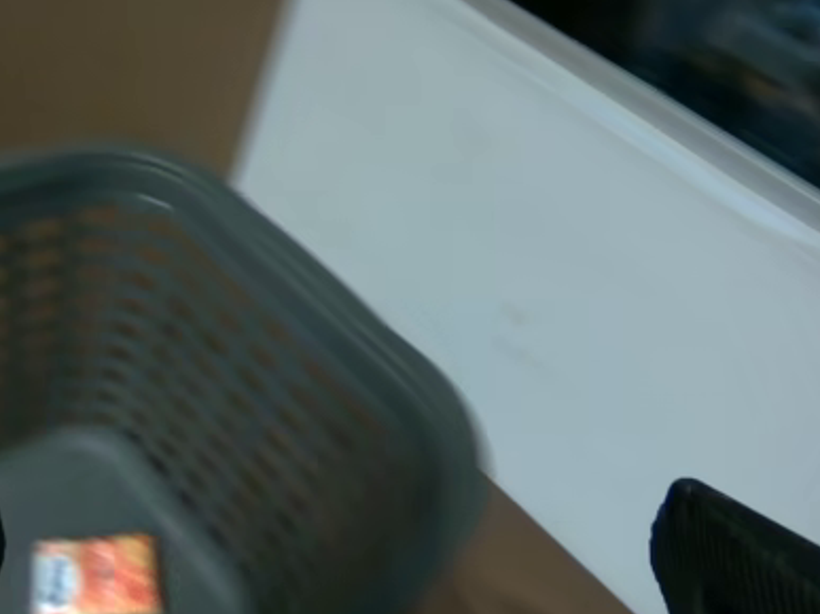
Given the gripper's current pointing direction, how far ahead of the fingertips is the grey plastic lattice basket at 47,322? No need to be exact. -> Roughly 13 in
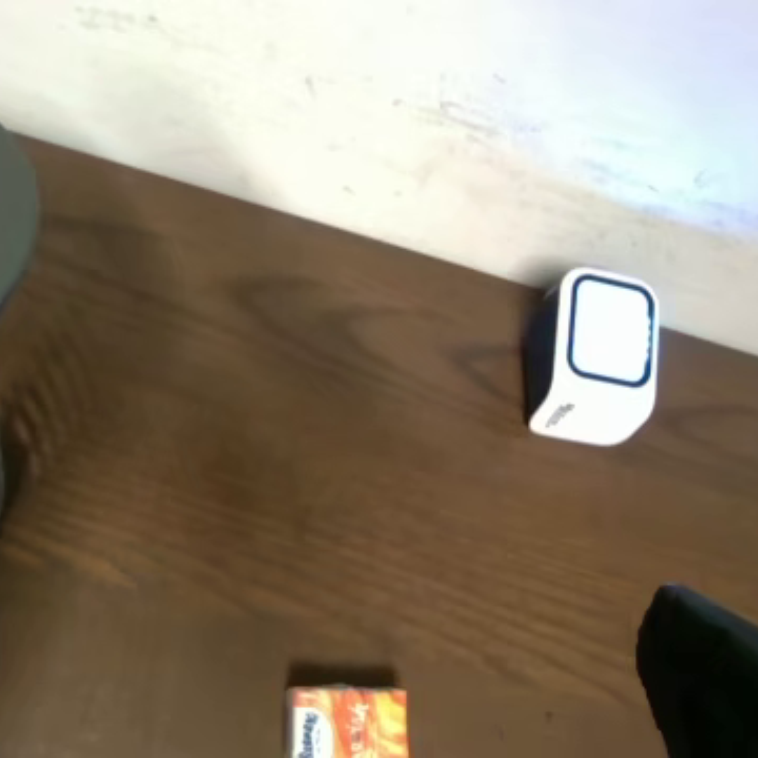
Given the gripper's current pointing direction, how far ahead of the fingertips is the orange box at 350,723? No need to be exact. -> Roughly 8 in
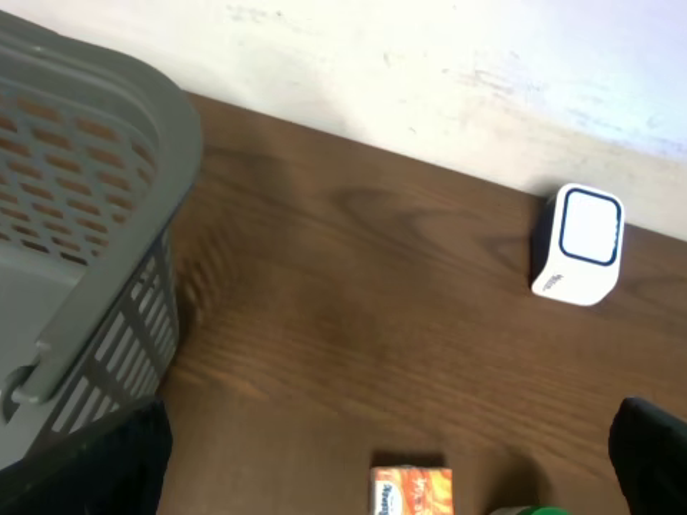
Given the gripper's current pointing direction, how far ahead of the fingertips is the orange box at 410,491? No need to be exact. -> Roughly 8 in
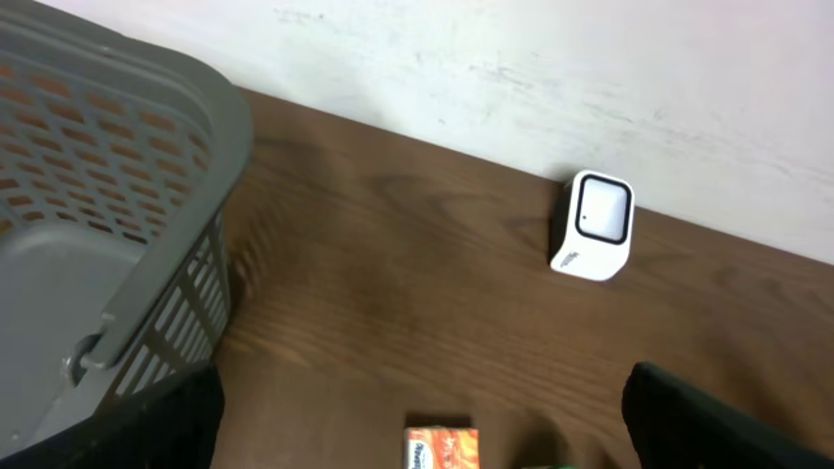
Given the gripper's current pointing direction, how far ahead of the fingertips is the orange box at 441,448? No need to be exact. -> Roughly 8 in
